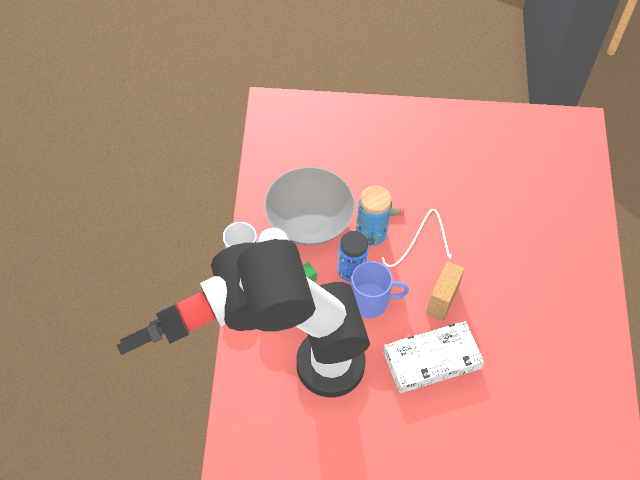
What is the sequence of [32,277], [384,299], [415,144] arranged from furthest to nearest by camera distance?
1. [32,277]
2. [415,144]
3. [384,299]

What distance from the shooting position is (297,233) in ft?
6.689

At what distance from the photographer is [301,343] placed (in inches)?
74.01

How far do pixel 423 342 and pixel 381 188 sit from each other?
0.325m

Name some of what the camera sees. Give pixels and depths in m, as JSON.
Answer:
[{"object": "mug", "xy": [374, 284], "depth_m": 1.982}, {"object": "box", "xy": [433, 356], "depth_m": 1.866}]

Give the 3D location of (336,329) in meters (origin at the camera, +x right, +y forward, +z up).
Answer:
(0.029, 1.658, -0.157)

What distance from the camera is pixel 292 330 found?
1.928m

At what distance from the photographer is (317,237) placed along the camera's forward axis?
6.670 ft

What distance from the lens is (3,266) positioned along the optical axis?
2.837m

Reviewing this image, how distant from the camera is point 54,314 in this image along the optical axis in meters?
2.761

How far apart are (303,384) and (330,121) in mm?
655

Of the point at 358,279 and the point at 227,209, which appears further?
the point at 227,209

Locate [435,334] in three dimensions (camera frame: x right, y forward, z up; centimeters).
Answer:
(23.0, 189.0, -18.9)

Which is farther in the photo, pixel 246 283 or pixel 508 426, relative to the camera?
pixel 508 426

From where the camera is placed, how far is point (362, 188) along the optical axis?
210.8 cm

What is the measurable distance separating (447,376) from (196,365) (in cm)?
102.3

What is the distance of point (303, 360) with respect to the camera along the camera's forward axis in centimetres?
185.8

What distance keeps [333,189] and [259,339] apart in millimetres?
377
